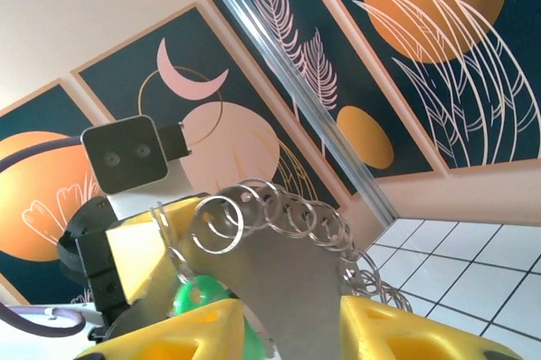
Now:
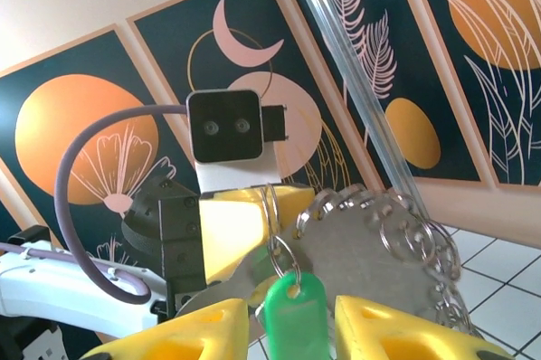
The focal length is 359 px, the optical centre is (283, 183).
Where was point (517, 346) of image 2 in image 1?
[488, 318]
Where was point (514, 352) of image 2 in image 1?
[486, 324]
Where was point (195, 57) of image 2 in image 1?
[145, 98]
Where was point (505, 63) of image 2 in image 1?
[427, 59]
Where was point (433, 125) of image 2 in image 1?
[381, 126]
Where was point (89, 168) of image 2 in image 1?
[52, 223]
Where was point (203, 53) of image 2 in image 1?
[151, 93]
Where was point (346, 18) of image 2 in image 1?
[284, 41]
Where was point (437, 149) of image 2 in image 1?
[389, 148]
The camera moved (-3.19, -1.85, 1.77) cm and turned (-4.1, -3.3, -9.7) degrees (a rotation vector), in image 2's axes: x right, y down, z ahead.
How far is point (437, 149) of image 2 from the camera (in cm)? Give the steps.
In image 1: (389, 148)
Lens distortion: small
With the camera's turn undone = (389, 148) rotated by (4.1, 3.3, 9.7) degrees = (419, 142)
Disparity in x = 419 - 437 = -18 px
Pixels from centre = 419 - 283 = 136 px
Depth = (focal length × move right - pixels from centre × move ahead) / disparity = (359 × (-3.19) - 136 × 1.77) / (-18) = (-1145.21 - 240.72) / (-18) = -1385.93 / (-18) = 77.0 cm
